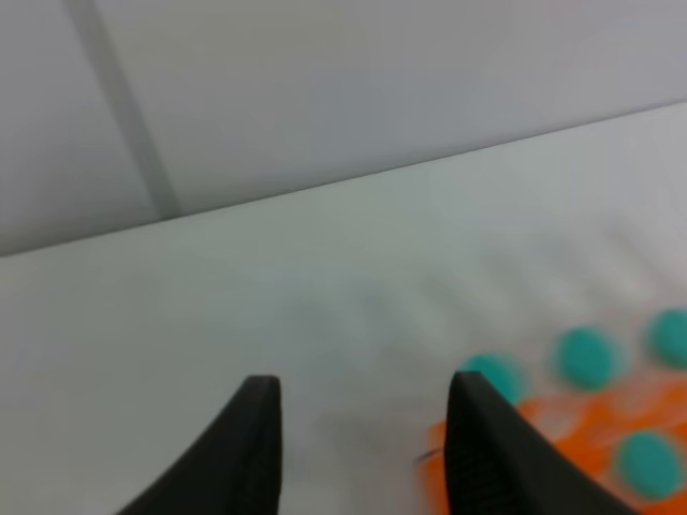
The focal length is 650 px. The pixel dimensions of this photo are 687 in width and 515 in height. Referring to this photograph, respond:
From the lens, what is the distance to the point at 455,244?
1.257 ft

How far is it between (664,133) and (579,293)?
156mm

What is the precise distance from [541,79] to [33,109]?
28.8 centimetres

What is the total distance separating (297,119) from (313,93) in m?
0.019

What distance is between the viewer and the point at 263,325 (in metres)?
0.346

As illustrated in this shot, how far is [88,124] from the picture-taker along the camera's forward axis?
335 millimetres

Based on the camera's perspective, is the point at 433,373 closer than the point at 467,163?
Yes

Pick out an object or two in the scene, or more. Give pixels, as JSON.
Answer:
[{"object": "rack", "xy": [580, 420]}]

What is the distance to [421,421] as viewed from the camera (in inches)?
12.41

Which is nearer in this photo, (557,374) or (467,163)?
(557,374)

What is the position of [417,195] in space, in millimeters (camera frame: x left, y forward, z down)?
(-42, 405, -41)

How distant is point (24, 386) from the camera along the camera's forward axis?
32.1 cm

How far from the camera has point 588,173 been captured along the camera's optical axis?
1.374 feet

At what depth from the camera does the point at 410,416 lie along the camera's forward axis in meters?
0.316

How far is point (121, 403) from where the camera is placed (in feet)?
1.040

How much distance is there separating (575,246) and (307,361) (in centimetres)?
17.2

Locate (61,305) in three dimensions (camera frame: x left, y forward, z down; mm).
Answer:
(153, 348, 24)
